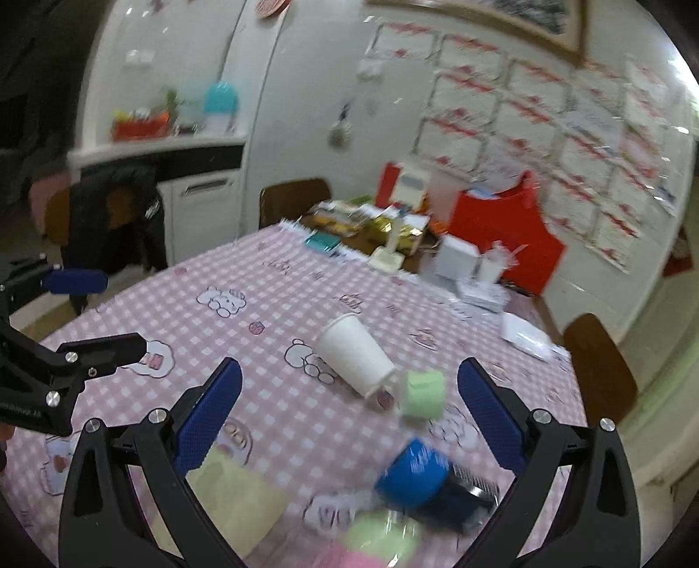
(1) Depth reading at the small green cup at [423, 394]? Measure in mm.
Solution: 275
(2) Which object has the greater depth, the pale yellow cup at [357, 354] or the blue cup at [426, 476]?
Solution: pale yellow cup
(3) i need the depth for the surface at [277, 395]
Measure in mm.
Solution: 284
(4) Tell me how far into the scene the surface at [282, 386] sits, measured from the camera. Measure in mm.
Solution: 297
